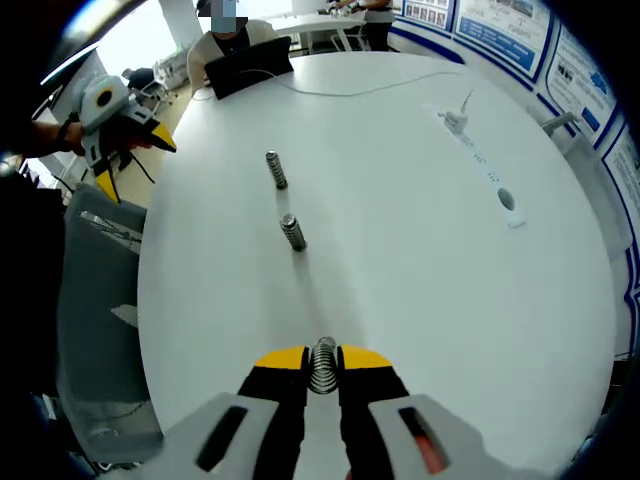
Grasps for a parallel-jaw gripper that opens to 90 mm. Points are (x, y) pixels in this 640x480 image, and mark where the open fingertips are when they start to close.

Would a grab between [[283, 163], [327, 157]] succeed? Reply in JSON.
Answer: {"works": false, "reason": "finger_hits_object"}

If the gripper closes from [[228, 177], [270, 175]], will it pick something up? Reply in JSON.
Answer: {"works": false, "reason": "finger_hits_object"}

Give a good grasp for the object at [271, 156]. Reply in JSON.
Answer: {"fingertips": [[262, 172], [293, 173]]}

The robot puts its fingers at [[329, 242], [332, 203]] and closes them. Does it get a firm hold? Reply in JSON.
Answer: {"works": false, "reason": "misses"}

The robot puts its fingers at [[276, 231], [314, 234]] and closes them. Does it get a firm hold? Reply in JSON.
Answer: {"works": true}

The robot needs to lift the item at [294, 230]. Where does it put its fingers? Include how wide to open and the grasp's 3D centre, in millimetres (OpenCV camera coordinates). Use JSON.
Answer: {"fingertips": [[290, 256], [297, 215]], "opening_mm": 44, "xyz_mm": [-29, -12, 205]}

